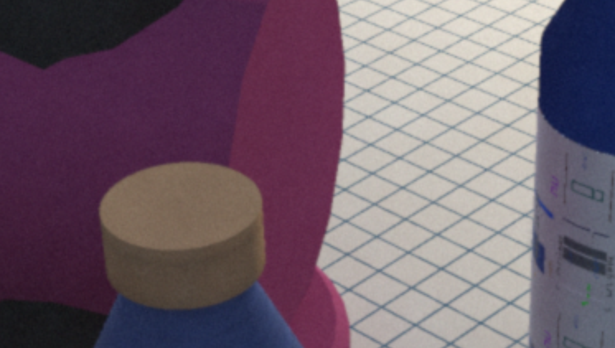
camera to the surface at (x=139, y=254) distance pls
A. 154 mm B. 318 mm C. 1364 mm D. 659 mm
B.
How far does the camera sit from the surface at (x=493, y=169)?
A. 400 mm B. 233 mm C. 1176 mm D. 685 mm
D.
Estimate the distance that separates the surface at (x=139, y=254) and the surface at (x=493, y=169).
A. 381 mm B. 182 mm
A.
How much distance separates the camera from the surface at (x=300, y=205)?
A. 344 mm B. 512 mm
B.
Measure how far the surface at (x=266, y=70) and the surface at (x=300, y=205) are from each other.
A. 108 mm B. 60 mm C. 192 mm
B.
